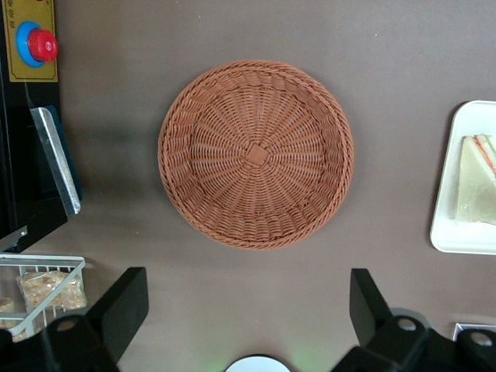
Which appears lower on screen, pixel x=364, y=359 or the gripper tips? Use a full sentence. Pixel x=364, y=359 is lower in the camera image.
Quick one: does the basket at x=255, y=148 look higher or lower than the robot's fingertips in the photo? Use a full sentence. In the photo, the basket at x=255, y=148 appears higher than the robot's fingertips.
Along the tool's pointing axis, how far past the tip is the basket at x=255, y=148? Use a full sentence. Along the tool axis, the basket at x=255, y=148 sits beyond the tool tip by 0.394 m.
